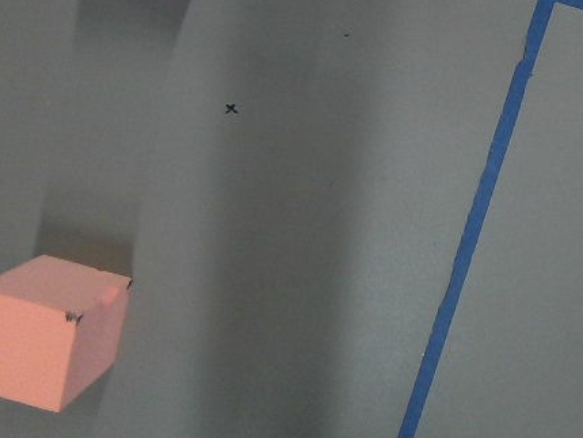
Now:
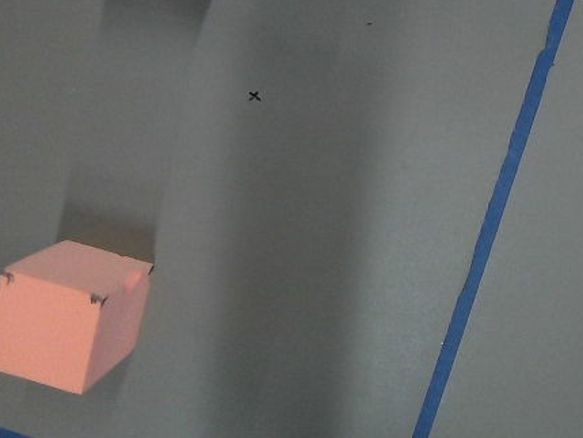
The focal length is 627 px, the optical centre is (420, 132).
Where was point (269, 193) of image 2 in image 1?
[247, 206]
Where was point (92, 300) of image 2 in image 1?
[68, 317]
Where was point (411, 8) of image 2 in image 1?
[388, 20]
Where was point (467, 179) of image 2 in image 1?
[446, 191]
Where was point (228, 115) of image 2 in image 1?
[205, 129]
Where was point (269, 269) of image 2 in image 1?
[248, 282]
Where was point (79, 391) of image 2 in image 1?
[56, 409]
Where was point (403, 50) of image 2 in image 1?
[380, 62]
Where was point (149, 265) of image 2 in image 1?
[128, 279]
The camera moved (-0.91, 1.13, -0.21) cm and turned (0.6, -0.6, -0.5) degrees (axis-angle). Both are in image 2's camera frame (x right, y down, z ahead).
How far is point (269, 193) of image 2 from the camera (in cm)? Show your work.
Same point in image 1: (247, 206)
Lens distortion: small
Corrected for the turn = (247, 206) rotated by (-0.6, 0.6, 0.5) degrees = (253, 211)
Parallax in y = 211 - 193 = 18 px
Pixels from centre = 211 - 132 = 79 px
Depth = (focal length × move down - pixels from centre × move ahead) / parallax = (627 × 1.13 - 79 × (-0.21)) / 18 = (708.51 - (-16.59)) / 18 = 725.1 / 18 = 40.3 cm
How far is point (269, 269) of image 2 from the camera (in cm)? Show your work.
Same point in image 1: (248, 282)
Lens distortion: small
Corrected for the turn = (248, 282) rotated by (-0.6, 0.6, 0.5) degrees = (253, 287)
Parallax in y = 287 - 269 = 18 px
Pixels from centre = 287 - 132 = 155 px
Depth = (focal length × move down - pixels from centre × move ahead) / parallax = (627 × 1.13 - 155 × (-0.21)) / 18 = (708.51 - (-32.55)) / 18 = 741.06 / 18 = 41.2 cm
